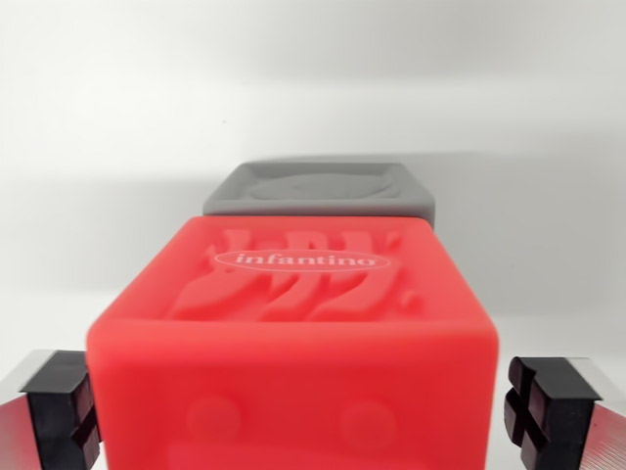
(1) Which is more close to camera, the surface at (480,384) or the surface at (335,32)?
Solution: the surface at (480,384)
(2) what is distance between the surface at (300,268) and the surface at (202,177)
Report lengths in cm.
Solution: about 9.2 cm
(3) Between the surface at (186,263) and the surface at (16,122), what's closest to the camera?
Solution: the surface at (186,263)
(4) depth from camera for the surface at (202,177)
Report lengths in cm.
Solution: about 16.3 cm
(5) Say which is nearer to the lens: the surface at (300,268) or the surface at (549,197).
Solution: the surface at (300,268)
